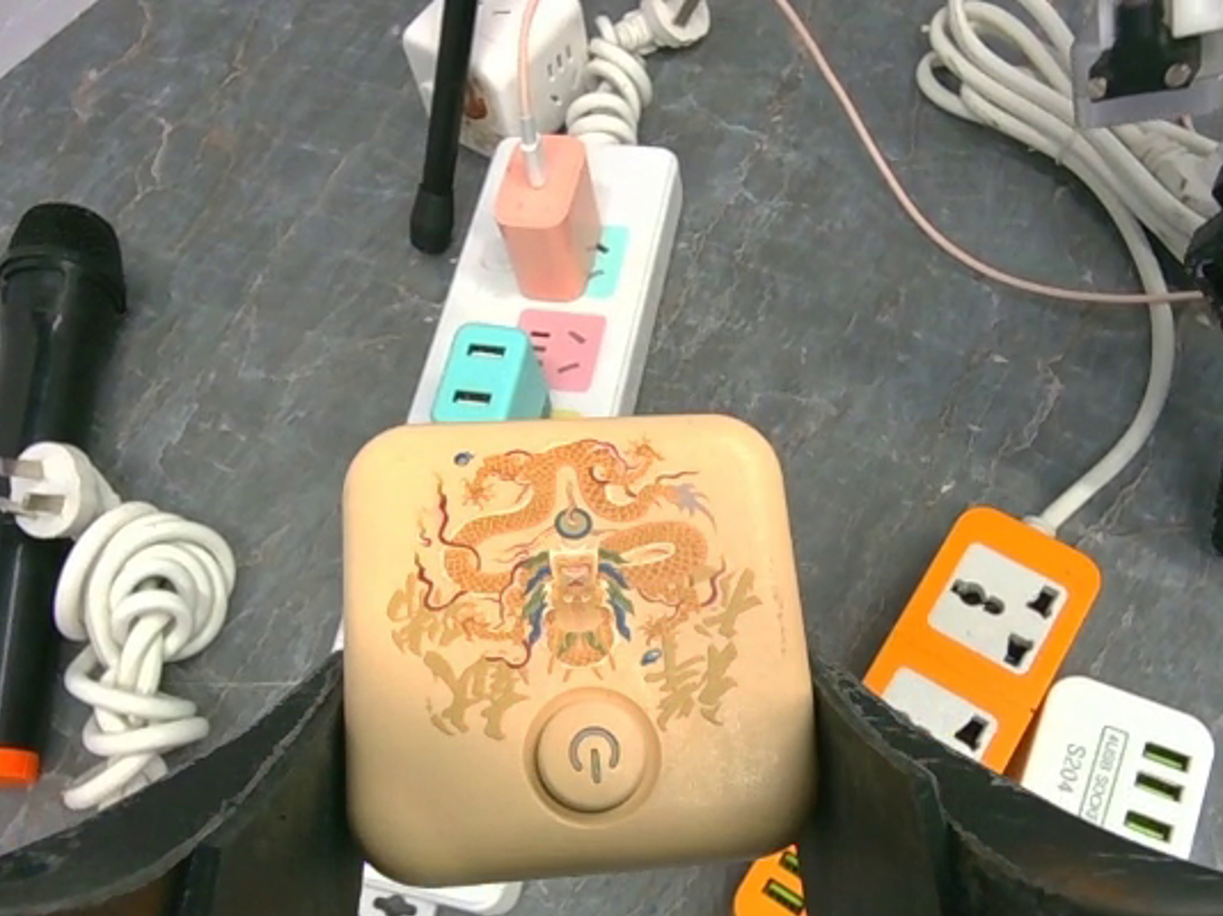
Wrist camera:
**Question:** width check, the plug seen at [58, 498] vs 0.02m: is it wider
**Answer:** Yes

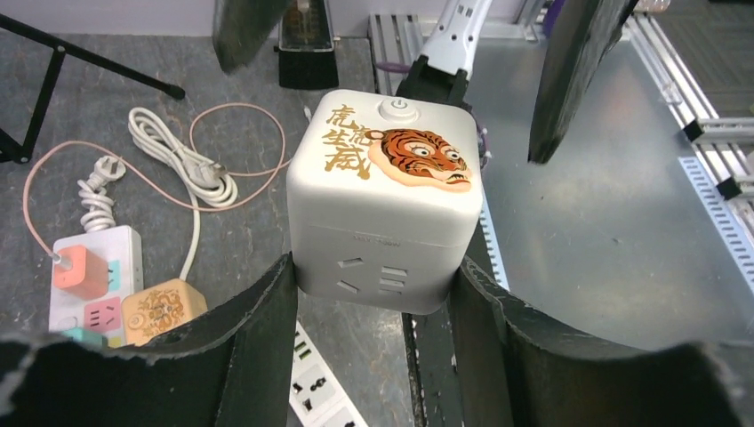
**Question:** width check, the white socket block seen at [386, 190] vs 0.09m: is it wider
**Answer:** No

